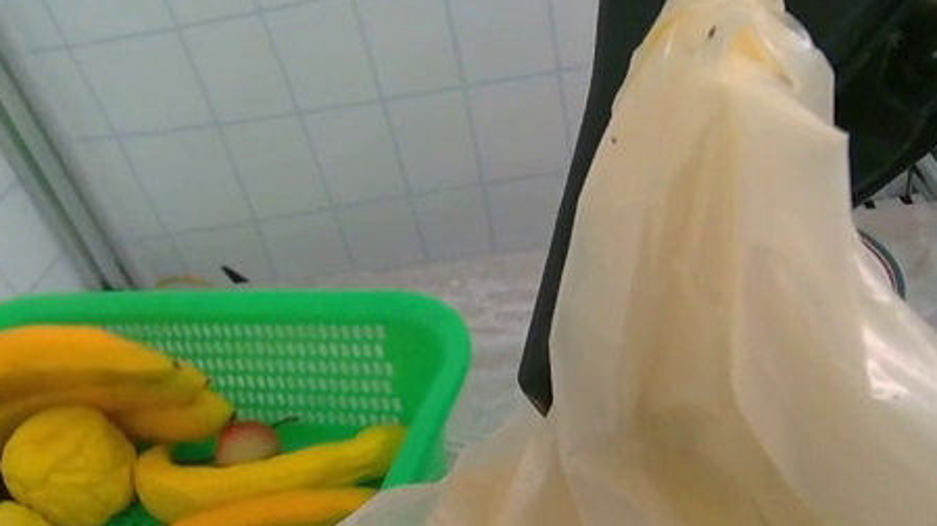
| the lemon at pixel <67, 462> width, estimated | 0.073 m |
